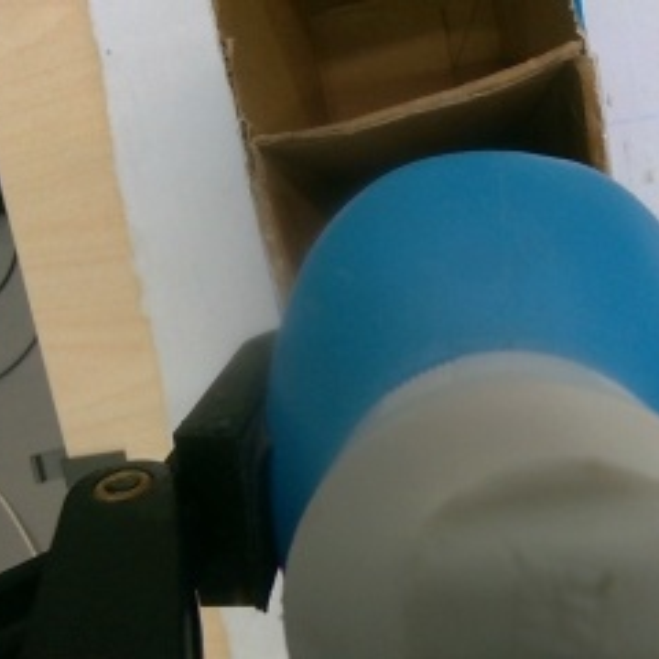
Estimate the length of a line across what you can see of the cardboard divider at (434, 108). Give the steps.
True size ~ 9.9 cm
Endpoints: (246, 150), (595, 74)
Apparent size = sqrt((595 - 246)**2 + (150 - 74)**2) = 357 px
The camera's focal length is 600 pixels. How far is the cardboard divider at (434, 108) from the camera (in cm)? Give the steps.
Distance from the camera = focal length * true size / apparent size = 600 * 9.9 / 357 = 16.6 cm
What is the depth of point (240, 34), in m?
0.18
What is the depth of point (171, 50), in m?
0.34
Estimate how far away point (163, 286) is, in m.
0.36
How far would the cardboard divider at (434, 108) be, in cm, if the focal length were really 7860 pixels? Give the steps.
Distance from the camera = focal length * true size / apparent size = 7860 * 9.9 / 357 = 218.0 cm
